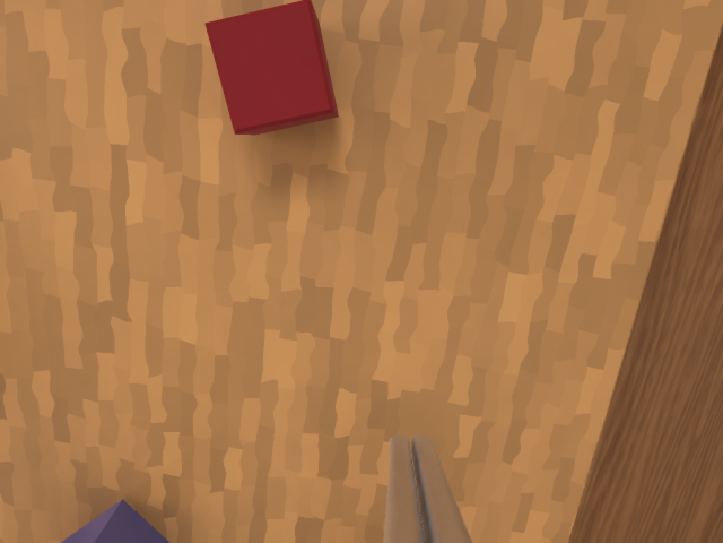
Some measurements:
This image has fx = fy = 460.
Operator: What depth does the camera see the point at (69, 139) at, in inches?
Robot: About 8 inches.
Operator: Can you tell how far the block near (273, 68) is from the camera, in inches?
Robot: About 6 inches.
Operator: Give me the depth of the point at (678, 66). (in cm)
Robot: About 20 centimeters.
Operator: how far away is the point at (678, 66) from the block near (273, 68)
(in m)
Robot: About 0.17 meters.
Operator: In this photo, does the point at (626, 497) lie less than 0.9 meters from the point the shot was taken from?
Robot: Nope.
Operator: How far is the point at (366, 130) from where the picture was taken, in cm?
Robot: About 21 centimeters.
